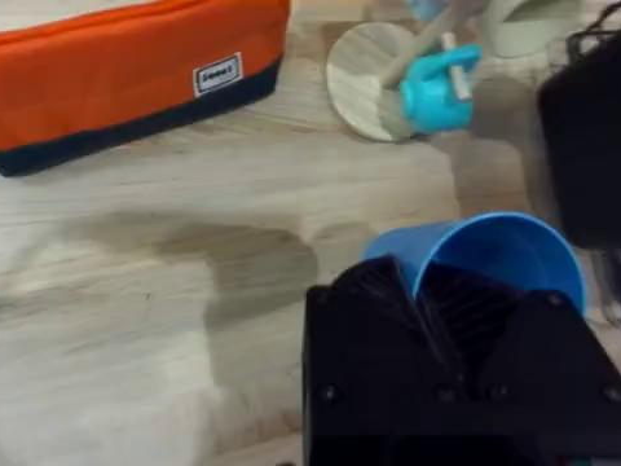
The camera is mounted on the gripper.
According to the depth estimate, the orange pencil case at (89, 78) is 265 millimeters from the camera.
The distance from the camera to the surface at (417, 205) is 399 millimeters.
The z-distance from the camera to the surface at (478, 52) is 297 millimeters.
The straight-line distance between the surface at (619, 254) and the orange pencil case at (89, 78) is 450 millimeters.
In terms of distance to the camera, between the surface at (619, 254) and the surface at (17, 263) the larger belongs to the surface at (619, 254).
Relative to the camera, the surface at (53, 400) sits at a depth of 308 millimeters.
